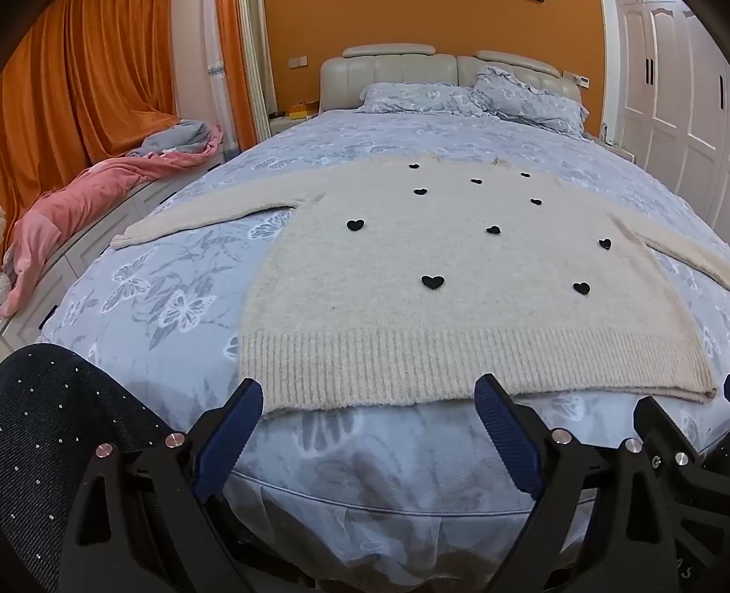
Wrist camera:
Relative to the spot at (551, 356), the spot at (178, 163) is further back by 1032 mm.
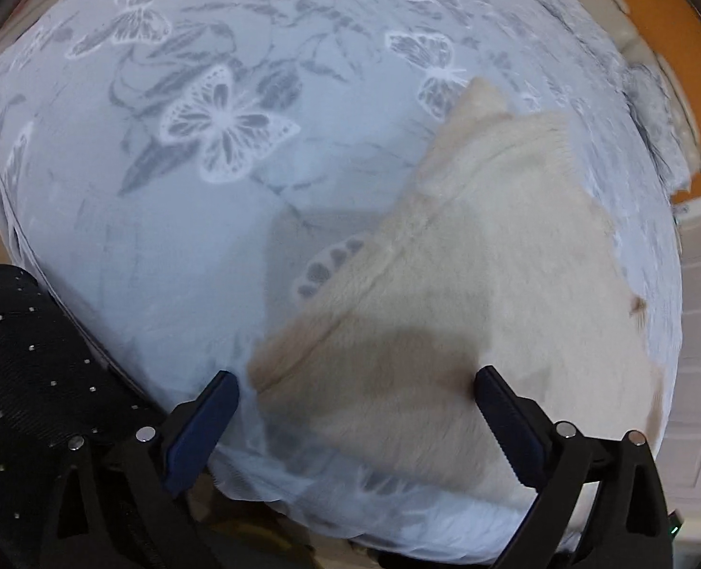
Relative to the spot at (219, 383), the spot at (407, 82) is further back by 62 mm.
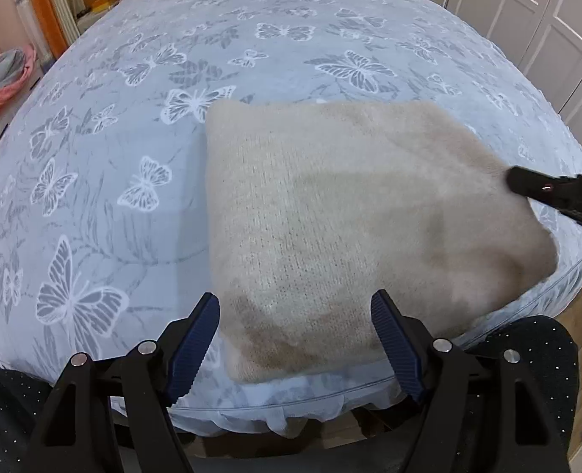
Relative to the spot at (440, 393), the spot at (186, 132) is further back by 244 mm.
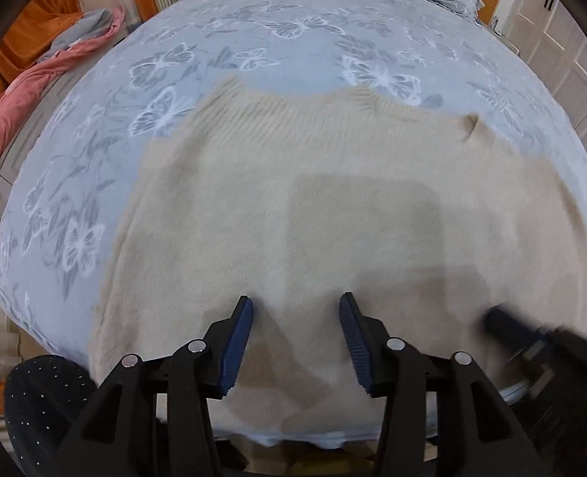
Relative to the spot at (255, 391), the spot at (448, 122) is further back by 82 mm.
